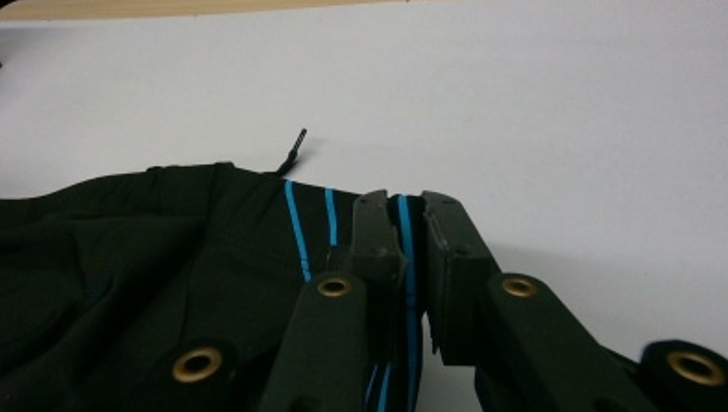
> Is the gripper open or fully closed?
Slightly open
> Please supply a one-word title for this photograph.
Garment
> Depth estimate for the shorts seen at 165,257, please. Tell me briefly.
Maybe 19.3 centimetres.
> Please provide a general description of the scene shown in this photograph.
A dark garment with bright blue stripes lies on a plain white surface, with a short dark cord protruding from its upper edge. A black robotic gripper with brass-coloured rings at its joints extends from the bottom of the view, and its jaws are positioned around the striped edge of the garment.
